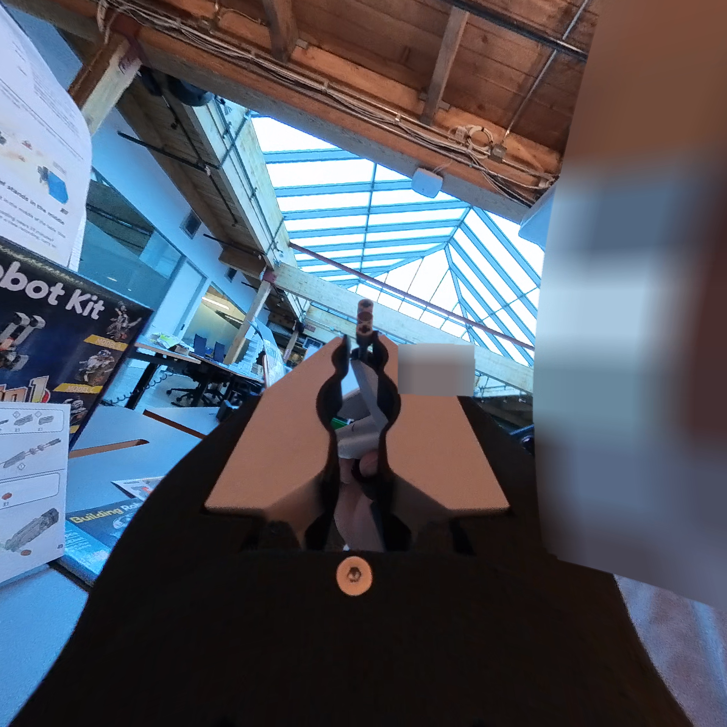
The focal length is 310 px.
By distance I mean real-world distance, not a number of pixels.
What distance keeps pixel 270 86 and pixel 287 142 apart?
2.639m

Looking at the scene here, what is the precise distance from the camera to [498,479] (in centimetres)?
6.9

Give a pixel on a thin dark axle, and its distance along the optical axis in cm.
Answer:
[364,346], 14.1 cm

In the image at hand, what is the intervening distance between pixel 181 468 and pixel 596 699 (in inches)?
3.23

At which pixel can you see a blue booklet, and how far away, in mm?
(94, 527), 302 mm

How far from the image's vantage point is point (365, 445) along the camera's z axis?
188 mm

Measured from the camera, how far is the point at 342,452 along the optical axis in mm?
195

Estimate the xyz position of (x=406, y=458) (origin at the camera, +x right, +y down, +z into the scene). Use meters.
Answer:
(0.010, 0.023, 0.075)

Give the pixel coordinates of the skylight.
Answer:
(377, 220)

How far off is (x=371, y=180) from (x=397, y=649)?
574.9 centimetres

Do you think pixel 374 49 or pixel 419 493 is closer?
pixel 419 493

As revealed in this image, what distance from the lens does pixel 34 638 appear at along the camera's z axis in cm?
19.3

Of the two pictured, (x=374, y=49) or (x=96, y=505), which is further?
(x=374, y=49)

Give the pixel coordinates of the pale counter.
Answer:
(130, 432)

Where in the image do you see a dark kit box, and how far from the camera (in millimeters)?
(67, 346), 252 millimeters

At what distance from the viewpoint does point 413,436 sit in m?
0.080

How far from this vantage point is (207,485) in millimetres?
69

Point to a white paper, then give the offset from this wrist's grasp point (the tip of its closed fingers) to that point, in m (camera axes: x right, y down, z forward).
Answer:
[39,141], offset (-0.336, -0.216, 0.164)

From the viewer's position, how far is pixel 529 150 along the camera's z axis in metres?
2.490

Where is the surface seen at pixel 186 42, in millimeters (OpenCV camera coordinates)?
(-1390, -2517, 2396)

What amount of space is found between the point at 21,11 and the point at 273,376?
395.5 cm

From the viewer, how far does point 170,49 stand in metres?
2.380

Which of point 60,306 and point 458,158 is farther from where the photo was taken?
point 458,158
